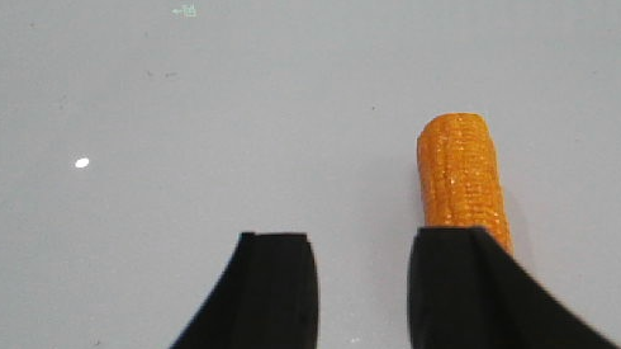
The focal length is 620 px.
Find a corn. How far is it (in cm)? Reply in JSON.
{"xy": [458, 164], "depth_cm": 31.7}
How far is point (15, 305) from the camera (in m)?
0.340
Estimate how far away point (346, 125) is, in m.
0.440
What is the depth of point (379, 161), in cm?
40.1
